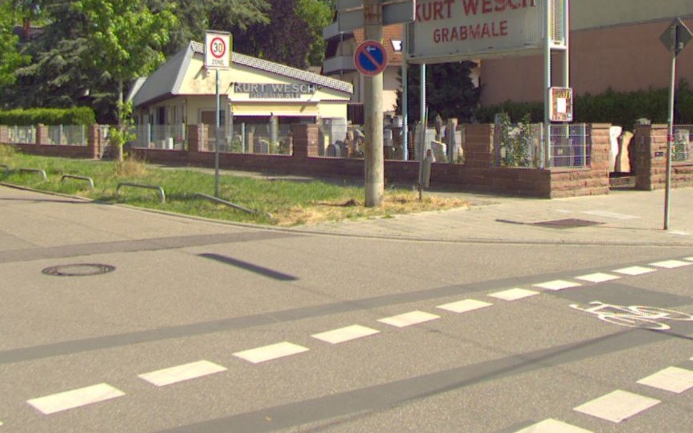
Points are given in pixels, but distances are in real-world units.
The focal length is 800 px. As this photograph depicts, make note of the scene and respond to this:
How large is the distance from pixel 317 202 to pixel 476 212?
8.71ft

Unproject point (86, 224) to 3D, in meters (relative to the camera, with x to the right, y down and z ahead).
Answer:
(-3.75, 0.11, 11.32)

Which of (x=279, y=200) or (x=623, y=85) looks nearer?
(x=279, y=200)

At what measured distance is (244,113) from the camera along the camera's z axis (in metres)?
33.4

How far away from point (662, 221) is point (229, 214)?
261 inches

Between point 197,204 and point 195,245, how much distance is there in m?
3.43

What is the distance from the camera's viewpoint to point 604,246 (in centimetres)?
1007

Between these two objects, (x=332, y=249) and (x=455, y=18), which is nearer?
(x=332, y=249)

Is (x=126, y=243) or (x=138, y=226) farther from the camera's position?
(x=138, y=226)

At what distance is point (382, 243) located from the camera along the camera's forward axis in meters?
10.1

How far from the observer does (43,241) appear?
945cm

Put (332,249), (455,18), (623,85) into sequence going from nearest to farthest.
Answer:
(332,249), (455,18), (623,85)

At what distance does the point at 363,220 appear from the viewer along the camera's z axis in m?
11.7

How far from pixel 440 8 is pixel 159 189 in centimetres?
757

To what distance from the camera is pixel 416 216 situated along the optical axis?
40.7ft

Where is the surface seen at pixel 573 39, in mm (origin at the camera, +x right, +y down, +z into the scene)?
(8997, -6836, 32086)

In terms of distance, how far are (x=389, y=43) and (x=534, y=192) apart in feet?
18.0

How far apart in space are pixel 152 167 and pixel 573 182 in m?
11.5

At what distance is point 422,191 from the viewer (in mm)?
16488

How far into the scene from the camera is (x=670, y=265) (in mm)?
8895

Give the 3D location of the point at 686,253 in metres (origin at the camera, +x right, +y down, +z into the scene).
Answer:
(3.90, 0.39, 9.67)

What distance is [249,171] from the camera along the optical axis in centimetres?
2175

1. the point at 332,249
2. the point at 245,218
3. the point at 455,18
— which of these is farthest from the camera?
the point at 455,18
